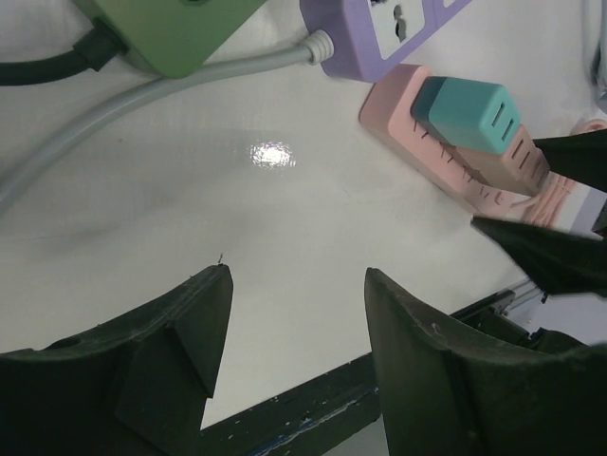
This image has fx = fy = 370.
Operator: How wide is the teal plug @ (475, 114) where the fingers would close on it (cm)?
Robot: 4 cm
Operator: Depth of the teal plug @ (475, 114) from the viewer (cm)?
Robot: 19 cm
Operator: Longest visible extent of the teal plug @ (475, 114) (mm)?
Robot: 54 mm
